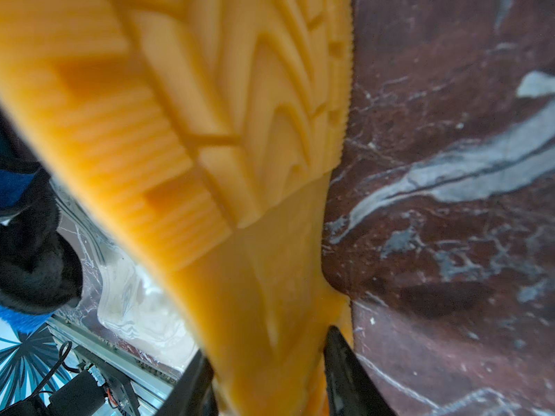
lens-to-point at x=361, y=372 distance: 7.1 cm
the point at x=371, y=147 range from camera: 8.7 cm
closer to camera (the point at x=49, y=309 vs the point at x=477, y=283): the point at x=477, y=283
the point at x=382, y=328 observed depth: 10.9 cm
